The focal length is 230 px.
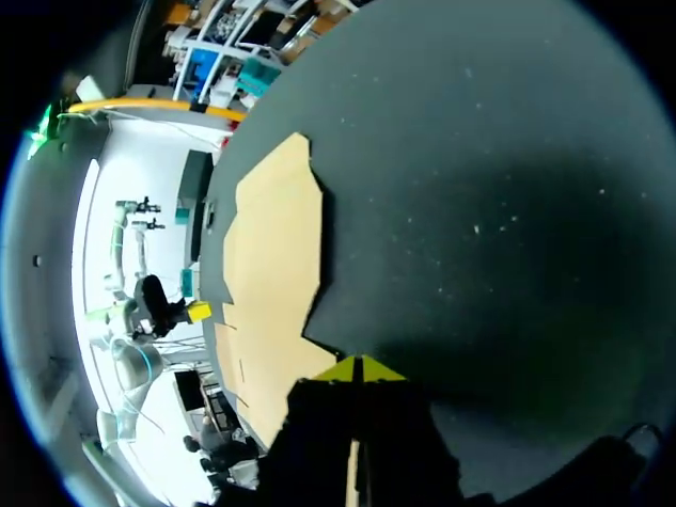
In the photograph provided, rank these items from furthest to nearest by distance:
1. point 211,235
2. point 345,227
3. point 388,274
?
1. point 211,235
2. point 345,227
3. point 388,274

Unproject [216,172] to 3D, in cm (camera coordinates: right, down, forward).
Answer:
(-39.4, -26.7, 61.2)

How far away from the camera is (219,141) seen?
297.1 centimetres

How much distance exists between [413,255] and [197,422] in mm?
3672

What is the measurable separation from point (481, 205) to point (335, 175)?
3.94 inches

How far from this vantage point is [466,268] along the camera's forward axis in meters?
0.08

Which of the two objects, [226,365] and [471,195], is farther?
[226,365]

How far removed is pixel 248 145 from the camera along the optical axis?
346mm

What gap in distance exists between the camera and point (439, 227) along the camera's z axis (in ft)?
0.30

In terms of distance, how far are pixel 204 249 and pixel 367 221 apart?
0.64 metres

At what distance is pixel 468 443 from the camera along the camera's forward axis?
0.06 metres

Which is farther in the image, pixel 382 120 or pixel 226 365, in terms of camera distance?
pixel 226 365

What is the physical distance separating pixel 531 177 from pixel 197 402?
221.1cm

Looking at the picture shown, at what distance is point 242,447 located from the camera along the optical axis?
1.66 m

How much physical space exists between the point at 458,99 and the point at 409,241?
84mm

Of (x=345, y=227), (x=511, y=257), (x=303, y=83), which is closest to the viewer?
(x=511, y=257)

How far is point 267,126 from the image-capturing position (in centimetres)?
28.2

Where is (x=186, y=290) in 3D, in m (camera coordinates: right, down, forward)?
(-1.880, 0.411, 2.271)

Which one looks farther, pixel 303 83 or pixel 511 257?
pixel 303 83

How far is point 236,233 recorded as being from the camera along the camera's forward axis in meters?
0.31

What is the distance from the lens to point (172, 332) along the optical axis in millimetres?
2230

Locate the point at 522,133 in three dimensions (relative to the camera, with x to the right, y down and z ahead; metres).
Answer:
(0.078, -0.055, 0.062)

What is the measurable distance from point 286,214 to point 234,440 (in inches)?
112.54
